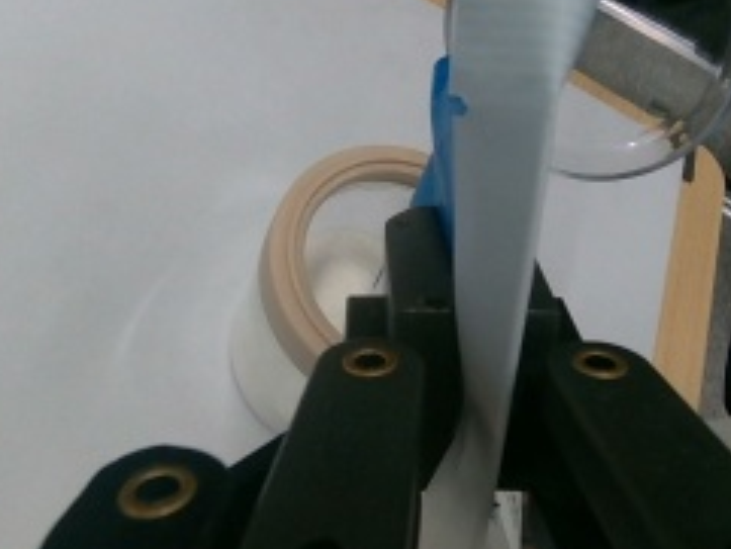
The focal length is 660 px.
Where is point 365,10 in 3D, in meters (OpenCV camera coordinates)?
(0.000, -0.143, 0.358)

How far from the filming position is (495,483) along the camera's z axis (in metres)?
0.087

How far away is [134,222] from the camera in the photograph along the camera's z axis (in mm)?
271

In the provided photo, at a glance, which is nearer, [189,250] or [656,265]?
[189,250]

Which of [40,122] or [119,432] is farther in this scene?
[40,122]

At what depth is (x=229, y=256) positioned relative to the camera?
0.910 ft

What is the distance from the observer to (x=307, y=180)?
194mm

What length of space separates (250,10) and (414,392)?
0.304m

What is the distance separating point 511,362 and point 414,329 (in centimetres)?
1.4

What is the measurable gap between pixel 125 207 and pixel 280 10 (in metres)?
0.138

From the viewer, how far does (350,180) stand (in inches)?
7.83

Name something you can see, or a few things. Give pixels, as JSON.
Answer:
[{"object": "blue band", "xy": [438, 144]}]

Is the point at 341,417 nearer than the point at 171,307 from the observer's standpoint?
Yes

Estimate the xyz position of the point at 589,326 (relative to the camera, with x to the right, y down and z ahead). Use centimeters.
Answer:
(11.3, 2.6, 32.4)

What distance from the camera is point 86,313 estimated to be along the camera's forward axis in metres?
0.251

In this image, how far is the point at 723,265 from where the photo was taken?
134.4 centimetres

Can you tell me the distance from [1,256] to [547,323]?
0.750ft

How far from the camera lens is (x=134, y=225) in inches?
10.64
